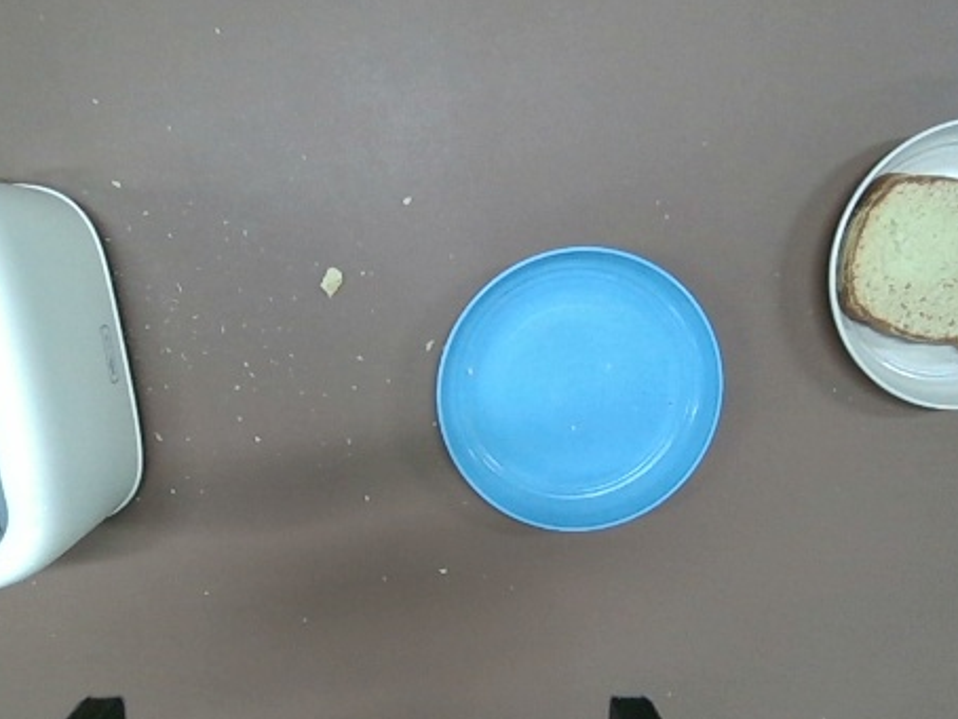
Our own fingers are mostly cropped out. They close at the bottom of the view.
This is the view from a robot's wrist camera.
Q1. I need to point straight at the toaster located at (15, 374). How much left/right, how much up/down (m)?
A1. 0.198 to the left, 0.056 up

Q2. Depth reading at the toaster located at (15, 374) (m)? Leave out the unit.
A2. 0.415

